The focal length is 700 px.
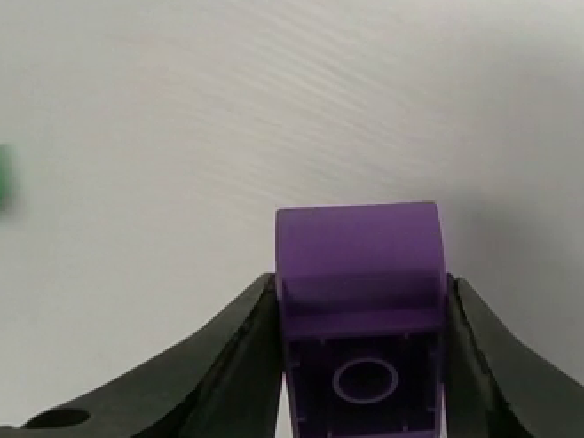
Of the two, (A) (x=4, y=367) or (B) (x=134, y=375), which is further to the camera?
(A) (x=4, y=367)

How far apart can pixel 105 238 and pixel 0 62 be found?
7.7cm

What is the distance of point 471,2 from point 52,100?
0.160m

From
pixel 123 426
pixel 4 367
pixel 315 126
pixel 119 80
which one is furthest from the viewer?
pixel 4 367

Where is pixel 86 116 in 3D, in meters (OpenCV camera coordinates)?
(-0.076, -0.039, 0.273)

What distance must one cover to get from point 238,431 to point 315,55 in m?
0.162

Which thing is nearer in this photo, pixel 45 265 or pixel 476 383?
pixel 476 383

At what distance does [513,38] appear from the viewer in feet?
0.695

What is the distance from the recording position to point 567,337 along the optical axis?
229 millimetres

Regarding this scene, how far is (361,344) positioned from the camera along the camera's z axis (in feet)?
0.441

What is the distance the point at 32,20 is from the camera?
27.1 centimetres

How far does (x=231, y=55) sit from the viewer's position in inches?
9.72

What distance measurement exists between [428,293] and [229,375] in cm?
4.9

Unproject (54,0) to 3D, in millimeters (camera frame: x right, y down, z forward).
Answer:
(-85, -79, 266)

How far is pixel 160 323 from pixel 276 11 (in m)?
0.130

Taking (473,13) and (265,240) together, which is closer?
(473,13)

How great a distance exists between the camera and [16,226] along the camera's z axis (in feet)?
0.978

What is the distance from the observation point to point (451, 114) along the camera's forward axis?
0.225 m

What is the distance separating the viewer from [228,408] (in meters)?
0.092

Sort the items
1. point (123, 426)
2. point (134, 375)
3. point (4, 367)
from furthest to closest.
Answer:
point (4, 367)
point (134, 375)
point (123, 426)

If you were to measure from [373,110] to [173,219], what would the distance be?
89 mm

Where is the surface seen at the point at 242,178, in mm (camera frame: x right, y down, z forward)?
(-17, -15, 257)

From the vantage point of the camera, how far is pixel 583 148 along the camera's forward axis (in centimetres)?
21.2
